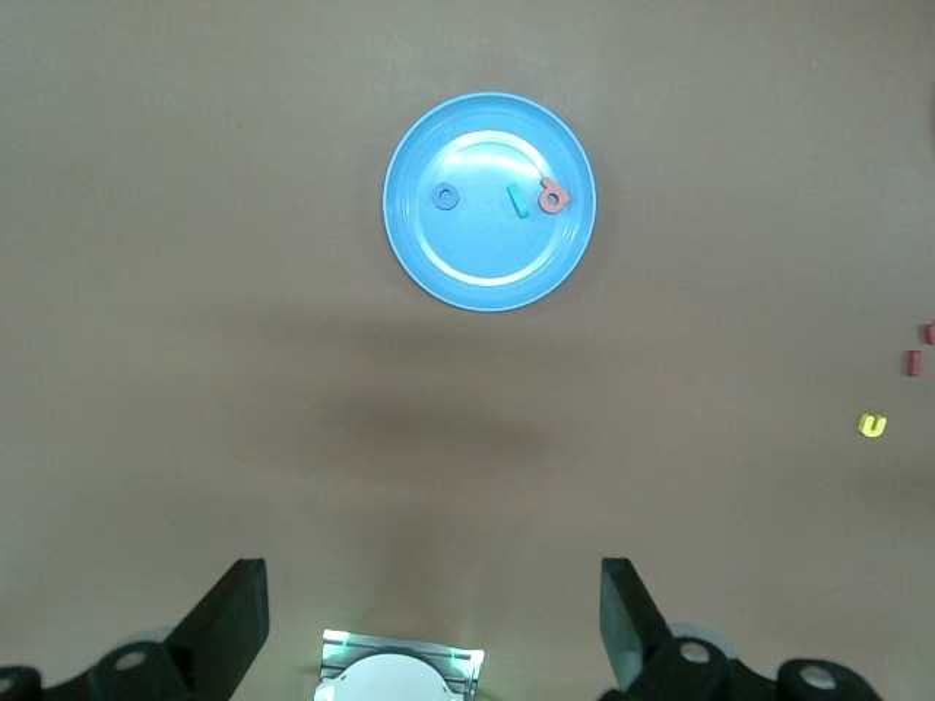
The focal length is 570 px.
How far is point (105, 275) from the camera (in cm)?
55.5
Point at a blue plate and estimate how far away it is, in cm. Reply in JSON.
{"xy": [472, 232], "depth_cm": 54.7}
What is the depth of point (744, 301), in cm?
57.8
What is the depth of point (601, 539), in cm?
64.7
